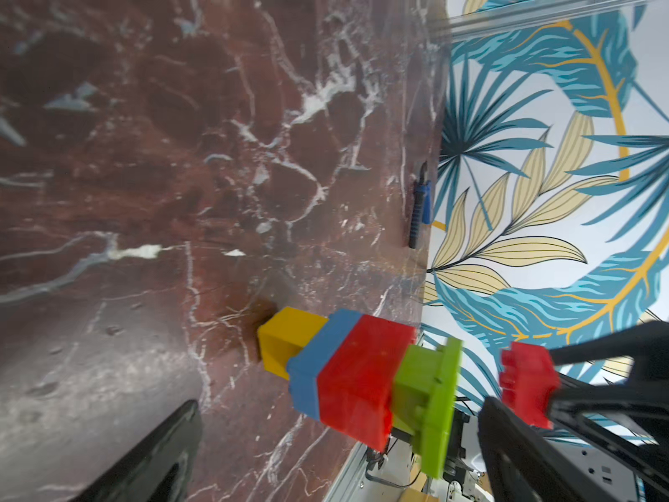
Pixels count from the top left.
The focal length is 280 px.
Operator: Would you say the red block seen at (356, 377) is wider than 80 mm? Answer yes or no.
Robot: no
Operator: In the camera's frame, what displacement brings the yellow brick seen at (289, 330) to where the red block seen at (356, 377) is? Give left/right, up/down and forward/back. (in millimetres)
Robot: 43 right, then 13 down, then 41 back
